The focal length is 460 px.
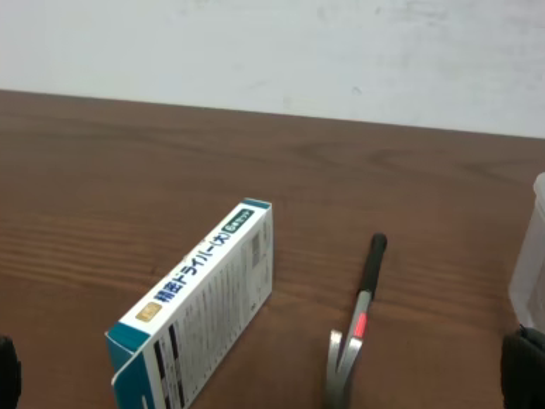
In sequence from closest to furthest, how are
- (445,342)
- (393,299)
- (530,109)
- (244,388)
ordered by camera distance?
(244,388) → (445,342) → (393,299) → (530,109)

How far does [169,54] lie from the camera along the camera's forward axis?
1.929ft

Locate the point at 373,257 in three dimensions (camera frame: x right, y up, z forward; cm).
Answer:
(8.2, -4.3, 37.2)

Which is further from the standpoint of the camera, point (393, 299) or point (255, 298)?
point (393, 299)

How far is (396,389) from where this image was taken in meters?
0.281

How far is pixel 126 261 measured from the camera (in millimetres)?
366

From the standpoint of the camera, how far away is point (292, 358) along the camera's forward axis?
0.975 ft

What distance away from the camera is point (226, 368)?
288 millimetres

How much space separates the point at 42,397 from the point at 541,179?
335 millimetres

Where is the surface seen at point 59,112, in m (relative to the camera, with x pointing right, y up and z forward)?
(-0.281, 0.122, 0.600)

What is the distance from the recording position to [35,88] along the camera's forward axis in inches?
25.42

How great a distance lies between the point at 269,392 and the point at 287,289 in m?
0.087

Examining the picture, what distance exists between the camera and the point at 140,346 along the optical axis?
20.5 cm

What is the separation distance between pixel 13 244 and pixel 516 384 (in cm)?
38.9

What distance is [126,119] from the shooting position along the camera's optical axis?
587 mm

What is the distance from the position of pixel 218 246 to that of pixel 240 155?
0.267 m

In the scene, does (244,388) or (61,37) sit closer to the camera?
(244,388)

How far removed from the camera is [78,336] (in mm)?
304

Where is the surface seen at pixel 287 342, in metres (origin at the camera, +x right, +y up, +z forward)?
(0.010, -0.092, 0.308)

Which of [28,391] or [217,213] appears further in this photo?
[217,213]

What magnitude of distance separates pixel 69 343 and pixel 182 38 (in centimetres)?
40.6

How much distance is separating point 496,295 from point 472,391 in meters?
0.096

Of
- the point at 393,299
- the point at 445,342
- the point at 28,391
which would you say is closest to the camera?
the point at 28,391
